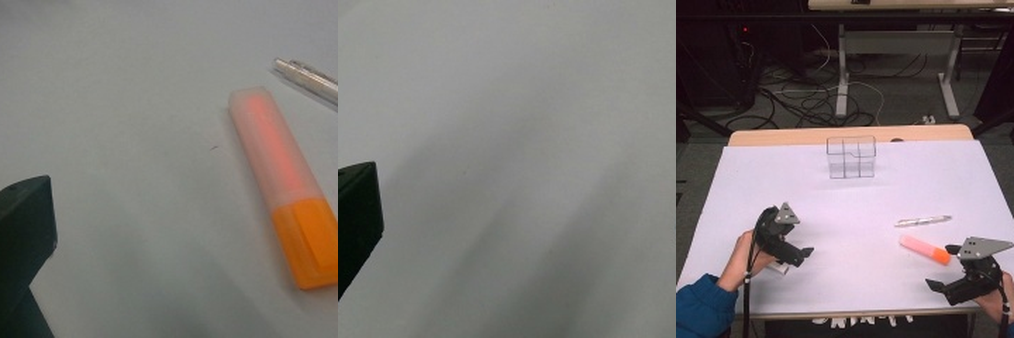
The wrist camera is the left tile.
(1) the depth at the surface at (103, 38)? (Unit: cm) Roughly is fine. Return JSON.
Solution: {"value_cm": 25}
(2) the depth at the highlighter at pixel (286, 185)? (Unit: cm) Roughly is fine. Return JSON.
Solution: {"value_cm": 15}
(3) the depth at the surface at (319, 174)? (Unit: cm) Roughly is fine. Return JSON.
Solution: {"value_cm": 17}
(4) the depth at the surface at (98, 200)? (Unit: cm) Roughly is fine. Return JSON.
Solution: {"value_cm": 17}
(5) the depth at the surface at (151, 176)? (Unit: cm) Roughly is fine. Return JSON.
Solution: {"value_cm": 17}
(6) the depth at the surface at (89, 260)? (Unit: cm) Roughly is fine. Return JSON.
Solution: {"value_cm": 15}
